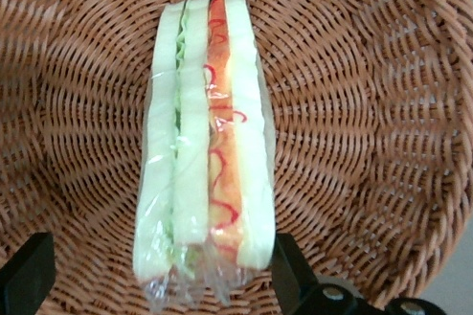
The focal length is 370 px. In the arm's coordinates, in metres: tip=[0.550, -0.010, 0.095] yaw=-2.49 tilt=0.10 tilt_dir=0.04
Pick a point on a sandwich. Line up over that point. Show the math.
Sandwich: at (205, 154)
Going straight down, the gripper lands at: (166, 238)
Error right in the image ≈ 0.019 m
Error up in the image ≈ 0.042 m
Image right, in the arm's axes = (cos(yaw), sin(yaw)) = (cos(-2.49), sin(-2.49)) = (-0.795, -0.606)
Image up, in the arm's axes = (-sin(yaw), cos(yaw)) = (0.606, -0.795)
Move = error right × image right + error up × image up = 0.019 × (-0.795, -0.606) + 0.042 × (0.606, -0.795) = (0.010, -0.045) m
Goal = tip + move = (0.550, -0.010) + (0.010, -0.045) = (0.560, -0.055) m
Length of the move = √(0.010² + (-0.045)²) = 0.046 m
Lined up to begin with (within 0.02 m)? 0.046 ≥ 0.02, so no
